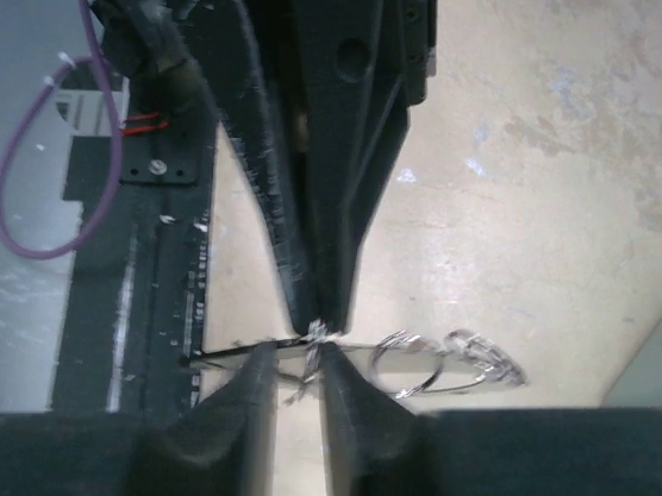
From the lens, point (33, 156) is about 17.6 in away.
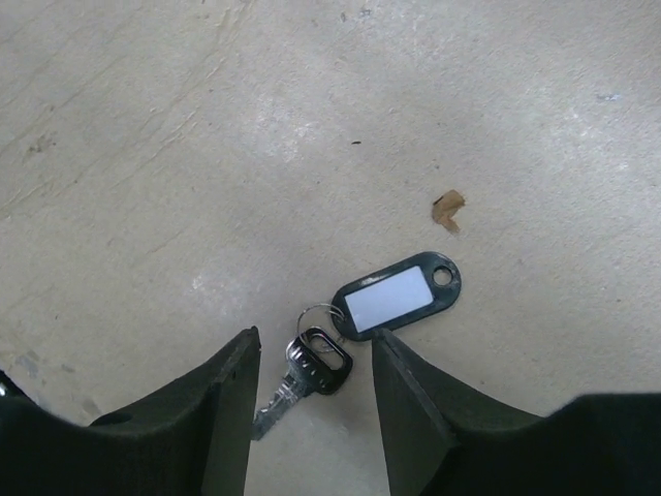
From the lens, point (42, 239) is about 7.6 in away.
